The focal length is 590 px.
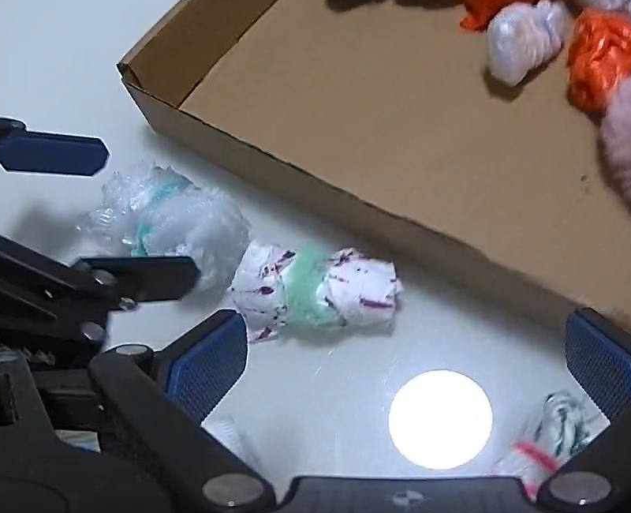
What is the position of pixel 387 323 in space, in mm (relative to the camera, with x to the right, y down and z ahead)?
(27, 26, 225)

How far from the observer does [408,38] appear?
0.278 metres

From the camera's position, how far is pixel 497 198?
234 millimetres

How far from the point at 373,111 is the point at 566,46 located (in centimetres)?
10.5

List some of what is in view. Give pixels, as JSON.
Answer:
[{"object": "pink band", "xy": [535, 453]}]

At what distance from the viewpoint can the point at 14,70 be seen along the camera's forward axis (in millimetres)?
329

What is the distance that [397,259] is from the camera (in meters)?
0.232

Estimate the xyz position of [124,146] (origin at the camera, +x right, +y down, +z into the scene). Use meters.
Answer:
(-0.099, -0.053, 0.286)

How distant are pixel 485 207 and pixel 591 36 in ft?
0.311

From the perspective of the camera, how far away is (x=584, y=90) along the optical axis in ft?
0.769

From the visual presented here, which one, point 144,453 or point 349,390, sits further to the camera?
point 349,390

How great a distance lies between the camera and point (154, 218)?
0.712 feet

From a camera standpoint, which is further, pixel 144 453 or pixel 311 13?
pixel 311 13

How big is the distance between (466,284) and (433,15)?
5.93 inches

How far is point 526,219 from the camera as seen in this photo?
0.748 feet

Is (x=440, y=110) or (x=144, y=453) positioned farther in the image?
(x=440, y=110)

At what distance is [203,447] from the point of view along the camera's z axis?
0.229 feet

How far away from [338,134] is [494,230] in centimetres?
8.3
